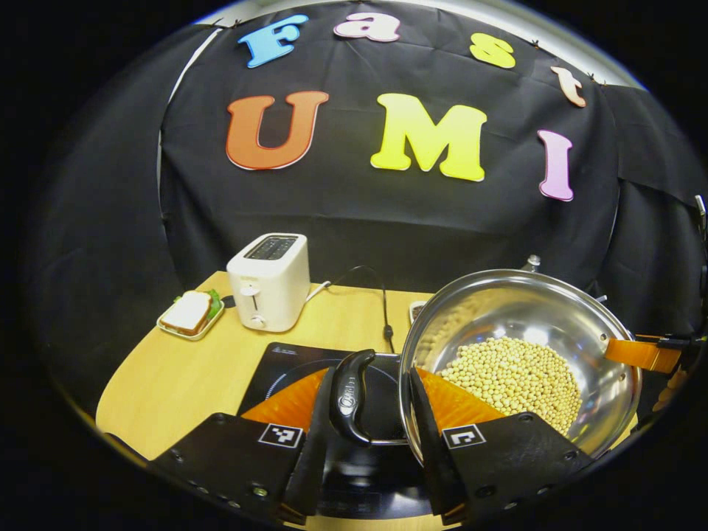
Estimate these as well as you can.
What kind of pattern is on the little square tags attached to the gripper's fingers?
Black-and-white blocky marker patterns

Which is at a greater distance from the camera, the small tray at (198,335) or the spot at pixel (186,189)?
spot at pixel (186,189)

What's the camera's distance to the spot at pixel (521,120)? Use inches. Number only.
18

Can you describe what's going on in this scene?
A gripper is positioned around the black handle of a shiny metal pan over a dark cooktop on a wooden table. Nearby kitchen items and food share the table, and a black cloth backdrop with colorful letters hangs behind it. Another orange-tipped gripper reaches in from the right side.

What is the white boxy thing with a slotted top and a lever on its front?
It is a toaster.

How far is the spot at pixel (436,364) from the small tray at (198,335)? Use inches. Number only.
16

